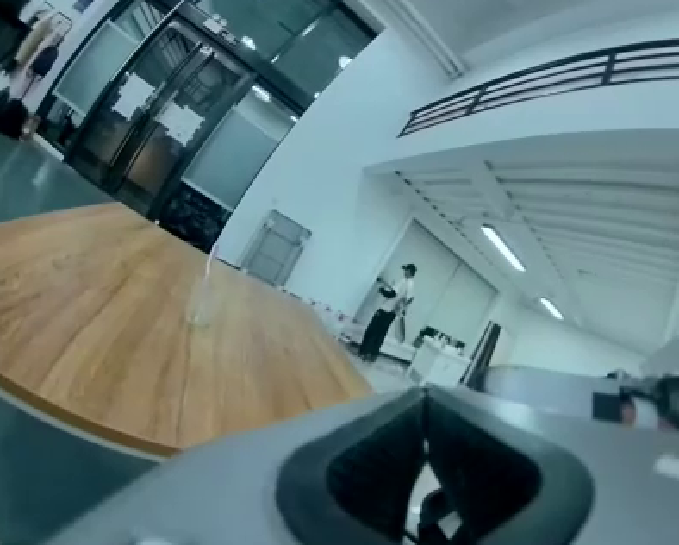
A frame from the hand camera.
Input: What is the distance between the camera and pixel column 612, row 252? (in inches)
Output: 68.1 in
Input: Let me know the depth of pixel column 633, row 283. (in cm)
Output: 181.4 cm
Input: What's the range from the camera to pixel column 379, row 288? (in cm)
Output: 409.9 cm
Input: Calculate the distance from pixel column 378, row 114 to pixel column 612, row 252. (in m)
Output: 3.554 m
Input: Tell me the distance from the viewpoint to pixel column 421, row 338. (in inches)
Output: 184.3 in
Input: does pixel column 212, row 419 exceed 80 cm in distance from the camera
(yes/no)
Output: no
